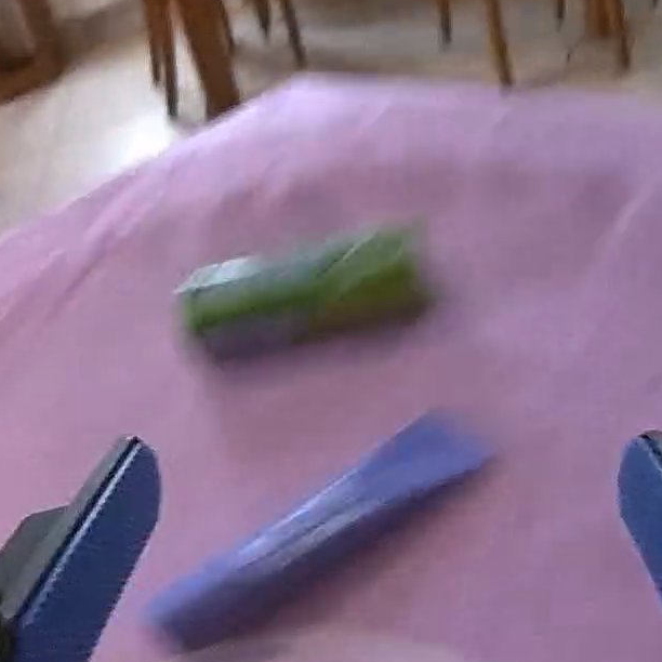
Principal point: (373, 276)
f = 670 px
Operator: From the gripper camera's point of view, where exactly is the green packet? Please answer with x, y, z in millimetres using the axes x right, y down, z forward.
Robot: [-24, 4, 216]
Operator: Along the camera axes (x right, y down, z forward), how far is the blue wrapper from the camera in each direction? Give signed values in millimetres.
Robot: [-16, 67, 159]
